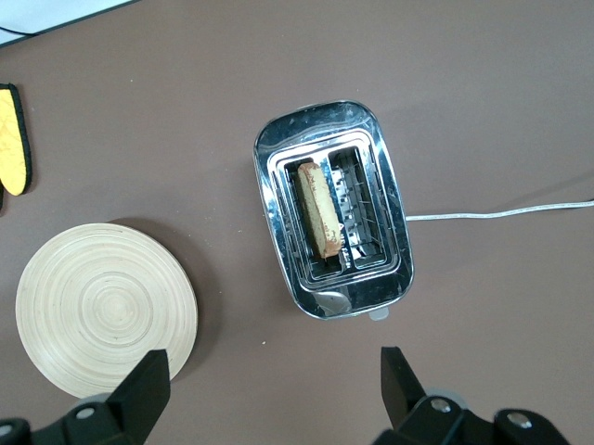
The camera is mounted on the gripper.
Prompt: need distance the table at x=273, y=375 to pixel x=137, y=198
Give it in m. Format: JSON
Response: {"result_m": 0.382}

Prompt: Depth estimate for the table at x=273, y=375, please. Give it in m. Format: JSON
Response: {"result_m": 0.619}

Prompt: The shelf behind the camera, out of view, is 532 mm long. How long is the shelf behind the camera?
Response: The shelf behind the camera is 532 mm long.

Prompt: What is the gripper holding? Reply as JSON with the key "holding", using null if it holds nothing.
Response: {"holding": null}

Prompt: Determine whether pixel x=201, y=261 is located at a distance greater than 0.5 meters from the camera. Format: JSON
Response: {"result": true}

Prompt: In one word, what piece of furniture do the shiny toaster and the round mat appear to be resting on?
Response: Table

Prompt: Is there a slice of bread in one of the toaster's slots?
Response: Yes, a slice of bread is in one of the slots.

